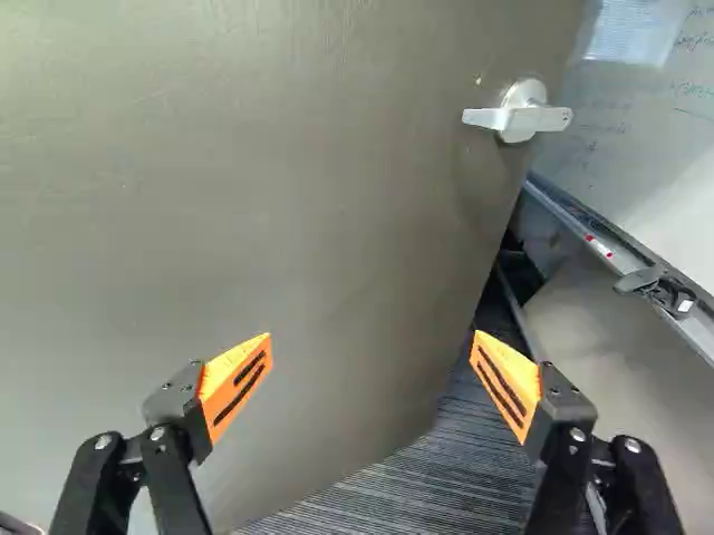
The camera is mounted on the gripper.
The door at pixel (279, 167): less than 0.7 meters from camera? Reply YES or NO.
YES
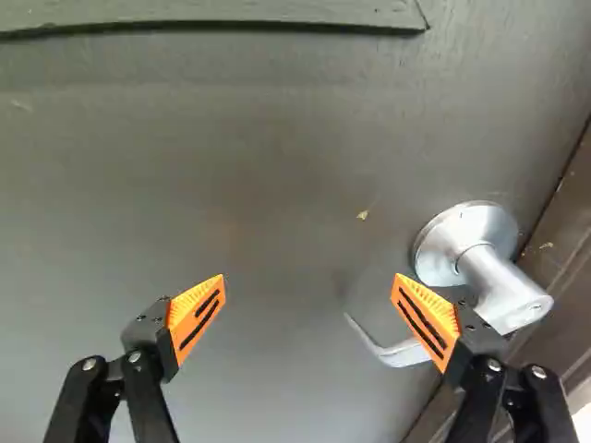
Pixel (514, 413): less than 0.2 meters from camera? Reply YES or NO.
YES
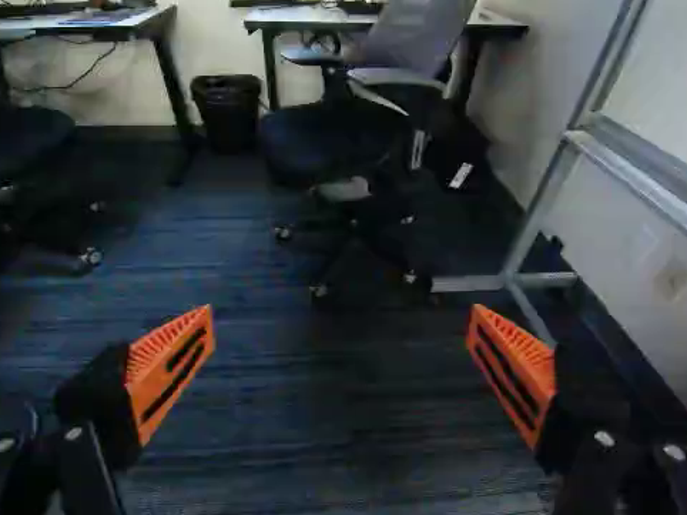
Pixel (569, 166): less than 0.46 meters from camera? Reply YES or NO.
NO
